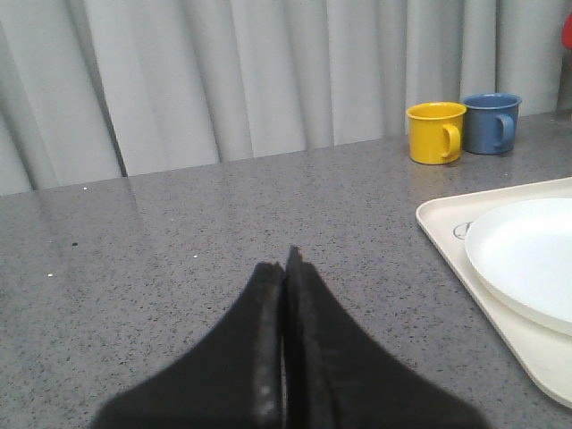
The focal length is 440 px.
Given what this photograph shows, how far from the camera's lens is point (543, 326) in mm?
310

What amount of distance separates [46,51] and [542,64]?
2.435 feet

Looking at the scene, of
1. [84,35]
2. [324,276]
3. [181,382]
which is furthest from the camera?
[84,35]

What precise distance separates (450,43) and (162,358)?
0.611 metres

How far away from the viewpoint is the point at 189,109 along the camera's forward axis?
2.211 ft

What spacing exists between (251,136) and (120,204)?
225 millimetres

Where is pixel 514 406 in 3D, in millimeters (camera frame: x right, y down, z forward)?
(135, 125, 262)

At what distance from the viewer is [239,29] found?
0.634 metres

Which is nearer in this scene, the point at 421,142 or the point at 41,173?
the point at 421,142

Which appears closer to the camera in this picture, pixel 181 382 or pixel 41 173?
pixel 181 382

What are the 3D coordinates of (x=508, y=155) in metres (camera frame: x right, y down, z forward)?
(0.300, -0.053, 0.596)

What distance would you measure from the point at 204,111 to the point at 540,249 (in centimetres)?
49.0

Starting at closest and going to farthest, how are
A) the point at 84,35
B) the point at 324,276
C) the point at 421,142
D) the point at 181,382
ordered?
the point at 181,382 → the point at 324,276 → the point at 421,142 → the point at 84,35

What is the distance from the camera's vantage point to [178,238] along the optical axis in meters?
0.504

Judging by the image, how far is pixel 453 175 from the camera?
1.839ft

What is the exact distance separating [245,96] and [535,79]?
46.1cm

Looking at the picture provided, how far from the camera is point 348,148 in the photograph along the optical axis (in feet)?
2.308

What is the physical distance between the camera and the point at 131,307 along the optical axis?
39.6cm

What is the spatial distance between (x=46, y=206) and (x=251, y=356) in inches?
26.25

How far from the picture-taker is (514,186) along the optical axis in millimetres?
515

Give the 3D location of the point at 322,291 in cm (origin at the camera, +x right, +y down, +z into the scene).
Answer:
(0.8, 2.2, 9.7)

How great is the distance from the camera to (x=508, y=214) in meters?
0.426

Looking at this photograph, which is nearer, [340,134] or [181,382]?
[181,382]
